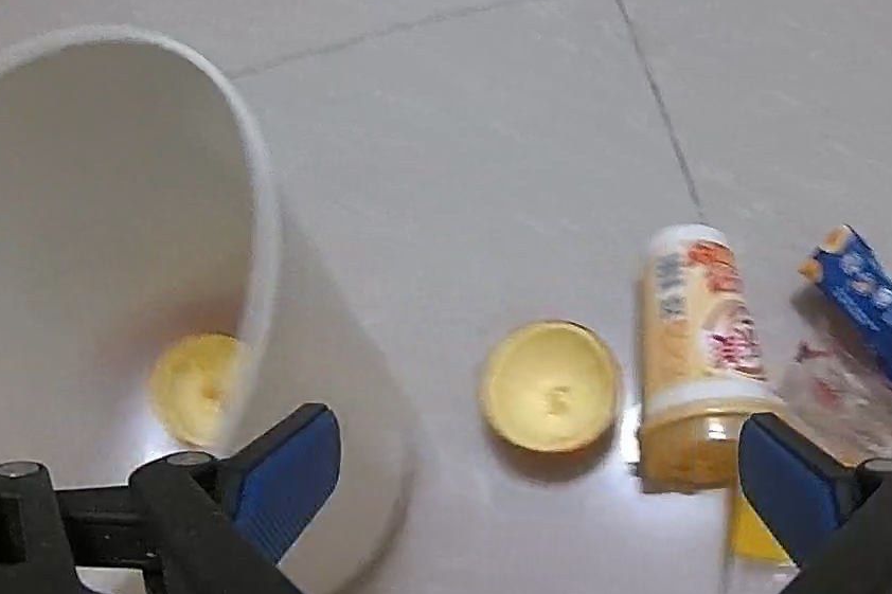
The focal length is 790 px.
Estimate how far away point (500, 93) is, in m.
0.573
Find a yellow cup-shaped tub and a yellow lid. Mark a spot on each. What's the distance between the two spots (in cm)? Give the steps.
Yellow cup-shaped tub: at (702, 352), depth ≈ 40.7 cm
Yellow lid: at (551, 385), depth ≈ 44.7 cm
Offset in the image plane ≈ 8.3 cm
Depth offset = 44.7 − 40.7 = 4.0 cm
Distance = √(offset in the image plane² + depth offset²) = √(8.3² + 4.0²) = 9.2 cm
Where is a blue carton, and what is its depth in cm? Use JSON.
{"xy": [882, 309], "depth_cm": 42.7}
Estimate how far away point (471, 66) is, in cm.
58.7
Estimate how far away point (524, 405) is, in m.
0.443
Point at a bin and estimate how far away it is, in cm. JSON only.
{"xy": [40, 172], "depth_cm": 31.3}
